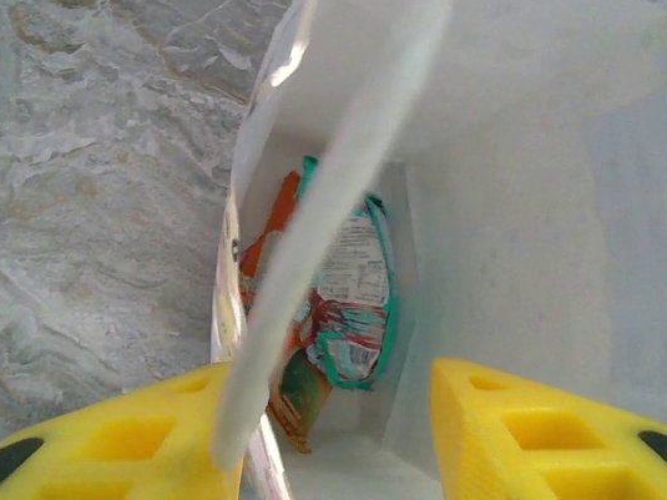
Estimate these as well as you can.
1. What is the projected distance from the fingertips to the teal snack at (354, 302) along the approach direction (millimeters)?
Something like 180 mm.
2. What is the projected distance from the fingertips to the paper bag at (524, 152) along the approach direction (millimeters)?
Something like 174 mm.
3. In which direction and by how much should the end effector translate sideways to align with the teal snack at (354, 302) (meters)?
Roughly 0.013 m to the right for the teal snack at (354, 302).
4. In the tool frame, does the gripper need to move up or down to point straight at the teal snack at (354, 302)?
For pointing at the teal snack at (354, 302), the required vertical shift in the tool frame is down.
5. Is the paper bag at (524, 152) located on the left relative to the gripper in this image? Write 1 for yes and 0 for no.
0
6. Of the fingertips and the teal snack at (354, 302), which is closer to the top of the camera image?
The teal snack at (354, 302) is closer to the top edge than the fingertips.
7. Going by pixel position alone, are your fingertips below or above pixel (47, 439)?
In the photo, the fingertips are above pixel (47, 439).
